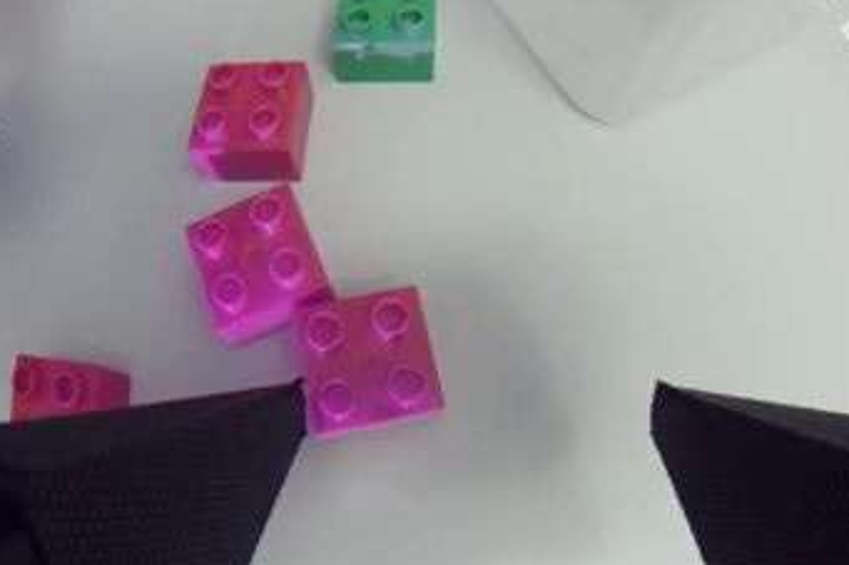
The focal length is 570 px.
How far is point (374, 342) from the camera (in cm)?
13.1
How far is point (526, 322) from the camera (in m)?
0.156
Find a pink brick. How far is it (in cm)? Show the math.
Location: (372, 379)
Opposite edges: (353, 297), (379, 426)
Size in the image = sqrt((379 - 353)^2 + (426 - 297)^2) = 132 px
Physical size ≈ 3.1 cm
Distance from the camera = focal length * physical size / size in the image = 570 * 3.1 / 132 = 13.4 cm
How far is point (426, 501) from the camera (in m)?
0.137
